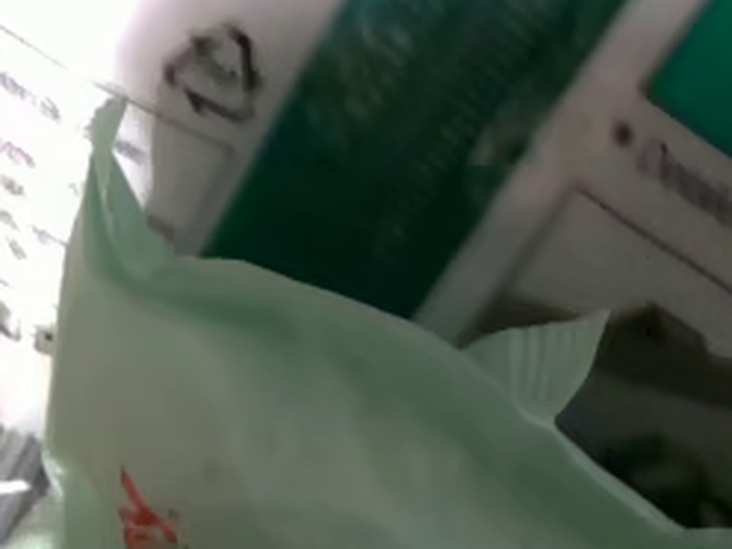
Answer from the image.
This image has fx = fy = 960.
What's the distance to the spot at (591, 19) from the camera position?
[A] 4 cm
[B] 7 cm
[B] 7 cm
Could you check if the spot at (577, 361) is closer to the camera than 6.5 cm?
[A] Yes
[B] No
[B] No
What's the length of the vector from the spot at (591, 19) to the spot at (577, 361)? Roughly is fine.
3 cm
How much distance separates the camera from the spot at (565, 326)?
[A] 15 cm
[B] 8 cm
[B] 8 cm
what depth is the spot at (408, 249) at
[A] 8 cm
[B] 36 cm
[C] 17 cm
[A] 8 cm
Work out how far the spot at (659, 78) is from the camera's viewpoint.
[A] 7 cm
[B] 13 cm
[A] 7 cm
So how far is the spot at (650, 42) from the spot at (408, 249)?
[A] 3 cm
[B] 5 cm
[C] 1 cm
[A] 3 cm
Please report the distance between the lens and the spot at (243, 234).
[A] 51 cm
[B] 9 cm
[C] 28 cm
[D] 16 cm
[B] 9 cm
